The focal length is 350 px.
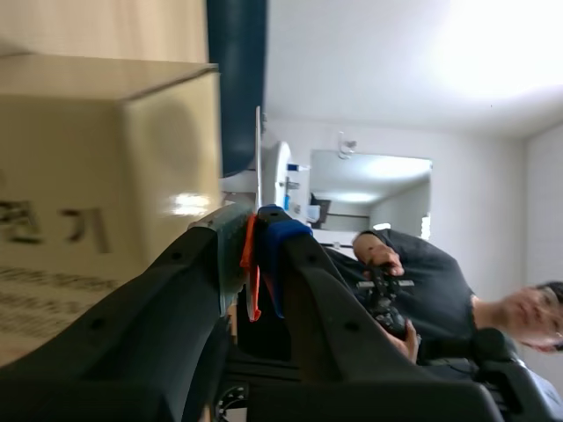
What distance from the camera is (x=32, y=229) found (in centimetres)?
13.4

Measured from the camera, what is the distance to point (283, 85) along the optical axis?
2.299m

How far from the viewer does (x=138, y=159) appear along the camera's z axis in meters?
0.121

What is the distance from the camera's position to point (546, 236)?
229.1cm

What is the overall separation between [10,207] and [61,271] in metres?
0.032

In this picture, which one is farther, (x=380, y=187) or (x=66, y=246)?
(x=380, y=187)

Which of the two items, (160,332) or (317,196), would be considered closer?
(160,332)

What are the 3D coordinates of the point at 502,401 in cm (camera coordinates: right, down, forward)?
(47.1, 42.0, 73.9)

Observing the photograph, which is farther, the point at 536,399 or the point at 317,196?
the point at 317,196

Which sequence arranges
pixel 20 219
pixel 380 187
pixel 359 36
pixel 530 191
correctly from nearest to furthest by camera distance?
1. pixel 20 219
2. pixel 359 36
3. pixel 530 191
4. pixel 380 187

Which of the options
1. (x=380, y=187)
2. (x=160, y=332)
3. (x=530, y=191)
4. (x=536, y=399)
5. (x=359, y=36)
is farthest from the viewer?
(x=380, y=187)

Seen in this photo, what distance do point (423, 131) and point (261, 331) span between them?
91.78 inches

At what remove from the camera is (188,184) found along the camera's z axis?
17.4cm

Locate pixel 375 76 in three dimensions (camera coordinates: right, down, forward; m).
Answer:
(0.525, -0.789, 2.032)

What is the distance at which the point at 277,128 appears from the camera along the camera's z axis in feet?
9.315

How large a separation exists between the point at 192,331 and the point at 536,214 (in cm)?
292.9

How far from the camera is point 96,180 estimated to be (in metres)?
0.119

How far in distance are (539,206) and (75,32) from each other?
2.886 metres

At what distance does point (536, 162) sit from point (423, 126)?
2.719 ft

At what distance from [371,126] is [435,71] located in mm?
860

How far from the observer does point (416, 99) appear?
2236mm

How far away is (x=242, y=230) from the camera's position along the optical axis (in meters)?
0.118

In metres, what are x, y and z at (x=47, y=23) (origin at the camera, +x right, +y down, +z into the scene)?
(-0.141, -0.109, 0.200)
